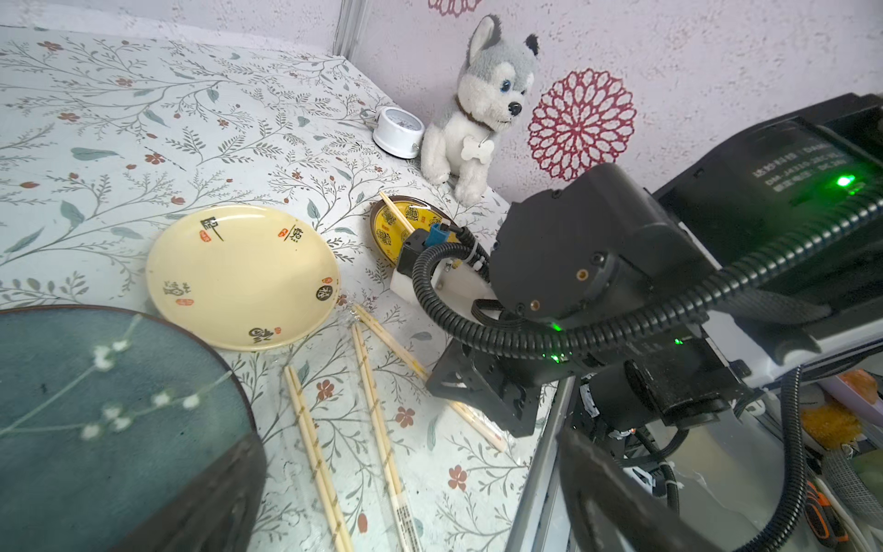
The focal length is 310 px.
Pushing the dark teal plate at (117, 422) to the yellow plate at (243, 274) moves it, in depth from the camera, farther
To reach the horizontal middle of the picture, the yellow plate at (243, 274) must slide right.
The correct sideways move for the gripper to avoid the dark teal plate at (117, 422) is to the right.
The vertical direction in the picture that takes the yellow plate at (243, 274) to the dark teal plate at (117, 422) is down.
